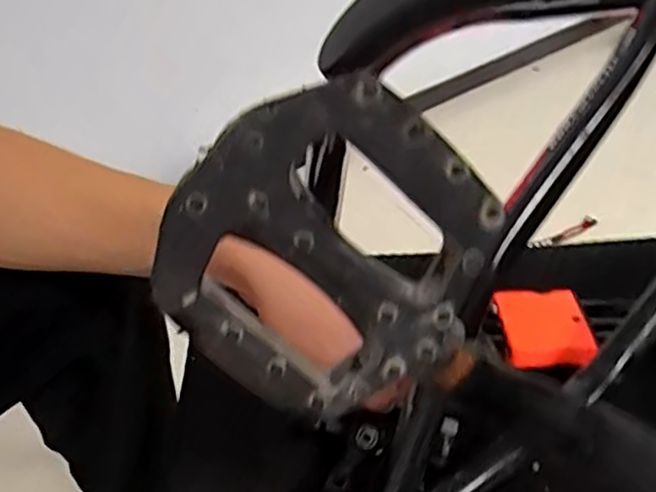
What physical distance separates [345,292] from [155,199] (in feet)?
0.64

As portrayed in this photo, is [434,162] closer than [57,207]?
Yes

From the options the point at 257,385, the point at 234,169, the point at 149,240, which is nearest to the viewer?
the point at 234,169

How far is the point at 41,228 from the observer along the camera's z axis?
0.36 metres

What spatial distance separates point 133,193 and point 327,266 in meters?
0.20

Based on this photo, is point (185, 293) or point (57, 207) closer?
point (185, 293)

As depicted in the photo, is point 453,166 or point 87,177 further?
point 87,177

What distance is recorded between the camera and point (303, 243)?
0.622 ft

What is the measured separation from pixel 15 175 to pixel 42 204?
0.91 inches

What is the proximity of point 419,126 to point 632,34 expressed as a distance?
0.18 meters

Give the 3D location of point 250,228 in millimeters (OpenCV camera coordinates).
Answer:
(-21, -5, 187)

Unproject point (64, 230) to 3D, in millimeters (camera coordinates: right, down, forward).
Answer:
(-140, -8, 363)

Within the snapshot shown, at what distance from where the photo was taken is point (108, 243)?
1.185 ft

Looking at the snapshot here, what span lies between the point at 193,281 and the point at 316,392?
4.9 cm

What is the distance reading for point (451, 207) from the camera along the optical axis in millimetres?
197

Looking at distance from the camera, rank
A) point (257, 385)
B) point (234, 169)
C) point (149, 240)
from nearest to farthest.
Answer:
point (234, 169), point (257, 385), point (149, 240)

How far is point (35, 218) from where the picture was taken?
1.192ft

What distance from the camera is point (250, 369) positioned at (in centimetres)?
19.9

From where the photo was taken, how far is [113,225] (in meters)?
0.36

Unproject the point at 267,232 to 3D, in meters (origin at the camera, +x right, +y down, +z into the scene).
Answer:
(-0.017, -0.004, 0.187)

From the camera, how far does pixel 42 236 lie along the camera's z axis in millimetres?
363

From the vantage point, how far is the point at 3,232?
36.3 centimetres

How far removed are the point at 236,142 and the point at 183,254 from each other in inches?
1.34
